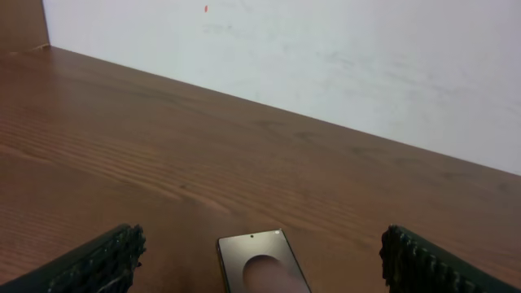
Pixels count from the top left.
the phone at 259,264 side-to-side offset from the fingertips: Left 3 mm
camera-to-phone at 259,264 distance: 262 mm
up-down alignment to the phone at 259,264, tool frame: Down 148 mm
